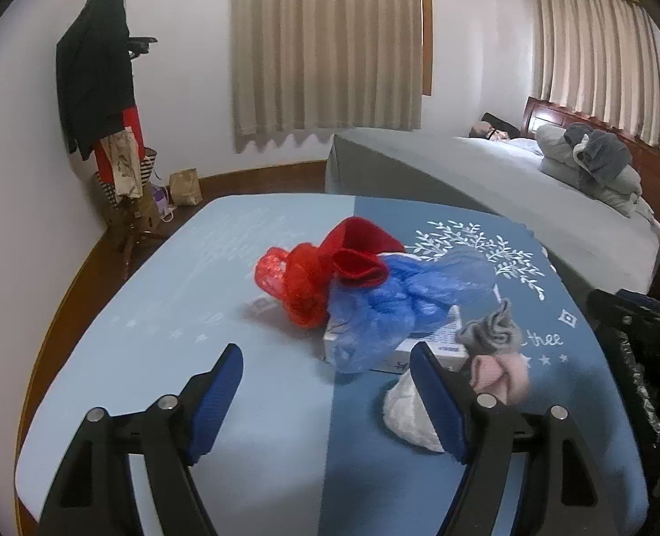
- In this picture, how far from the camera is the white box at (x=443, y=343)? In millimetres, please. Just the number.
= 179
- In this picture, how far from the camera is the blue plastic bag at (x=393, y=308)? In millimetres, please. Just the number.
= 169
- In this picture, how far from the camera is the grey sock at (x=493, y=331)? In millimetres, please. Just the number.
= 163
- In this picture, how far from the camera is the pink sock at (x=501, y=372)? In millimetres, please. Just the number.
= 145
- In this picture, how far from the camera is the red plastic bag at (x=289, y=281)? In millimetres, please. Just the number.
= 189
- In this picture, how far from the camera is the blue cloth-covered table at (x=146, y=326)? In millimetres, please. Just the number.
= 223
